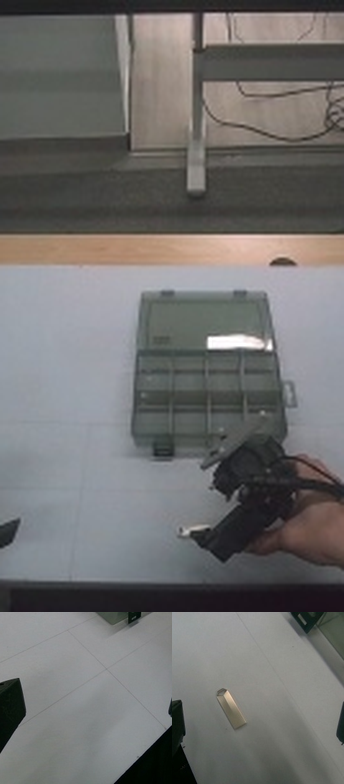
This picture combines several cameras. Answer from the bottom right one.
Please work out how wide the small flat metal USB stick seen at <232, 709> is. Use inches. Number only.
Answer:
0.5
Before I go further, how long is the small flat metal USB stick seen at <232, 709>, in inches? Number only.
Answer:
1.6
